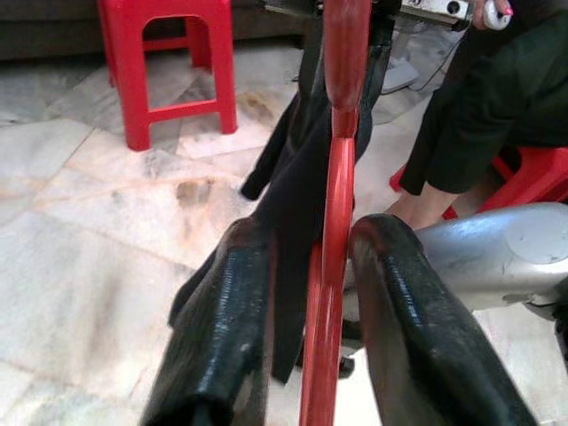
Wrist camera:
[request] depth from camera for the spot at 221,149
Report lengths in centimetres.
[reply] 114
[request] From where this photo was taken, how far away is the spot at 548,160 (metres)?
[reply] 0.79
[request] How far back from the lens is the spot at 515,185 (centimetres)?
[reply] 86
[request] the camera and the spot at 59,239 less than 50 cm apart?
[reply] no
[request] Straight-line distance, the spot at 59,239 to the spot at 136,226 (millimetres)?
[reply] 173
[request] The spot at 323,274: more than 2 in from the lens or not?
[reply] yes
